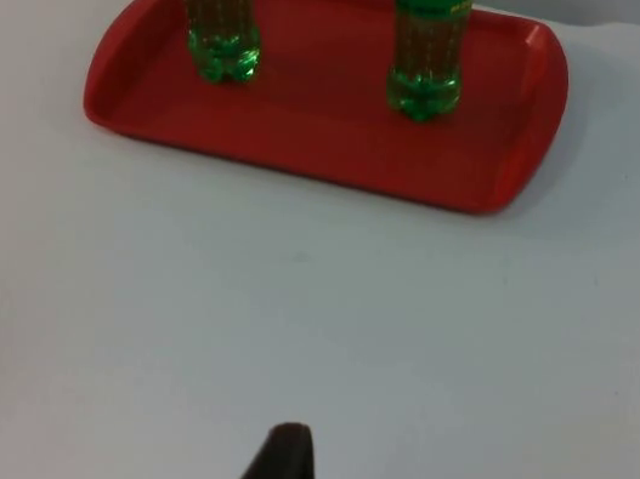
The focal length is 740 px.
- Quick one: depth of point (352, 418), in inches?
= 16.9
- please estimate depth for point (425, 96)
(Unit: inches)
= 23.4
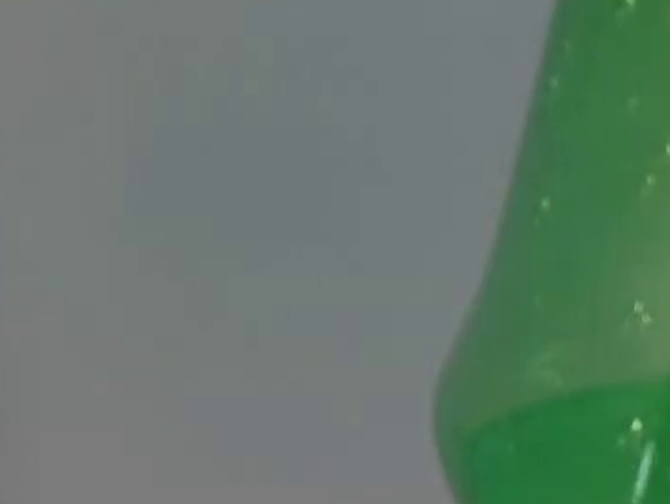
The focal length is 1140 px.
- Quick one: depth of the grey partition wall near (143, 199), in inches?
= 14.4
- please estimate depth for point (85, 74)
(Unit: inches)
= 13.8
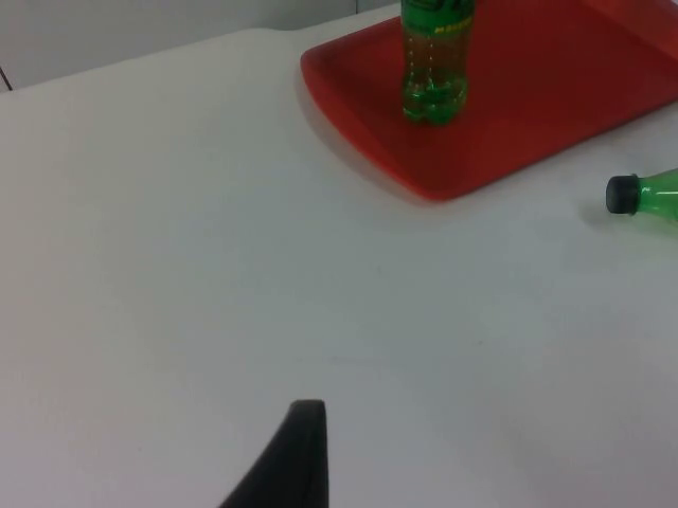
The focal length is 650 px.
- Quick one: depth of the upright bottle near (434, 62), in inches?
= 22.1
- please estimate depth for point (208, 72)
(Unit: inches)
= 27.2
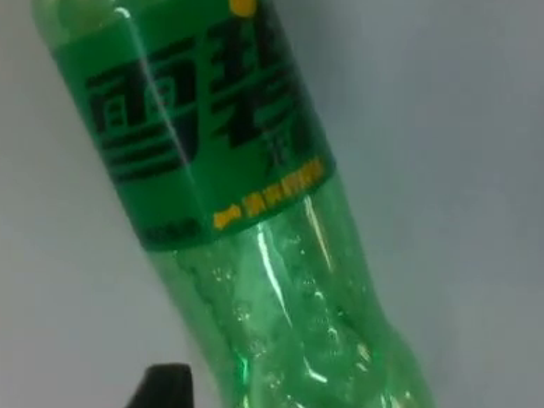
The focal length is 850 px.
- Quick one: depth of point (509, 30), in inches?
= 11.4
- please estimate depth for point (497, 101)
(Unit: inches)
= 11.5
